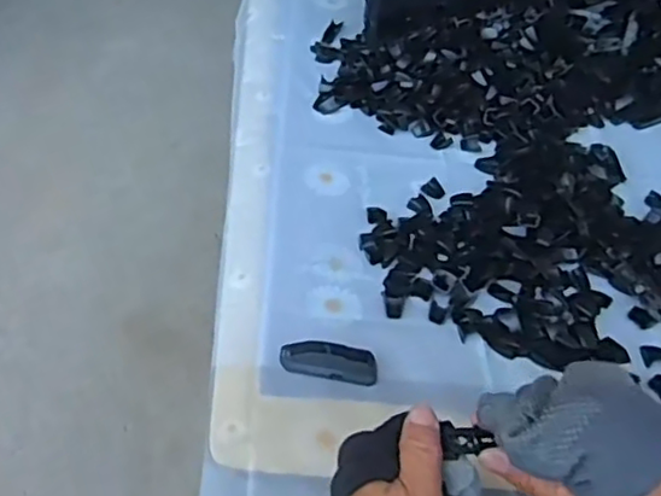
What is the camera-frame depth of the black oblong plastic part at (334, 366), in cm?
56.0
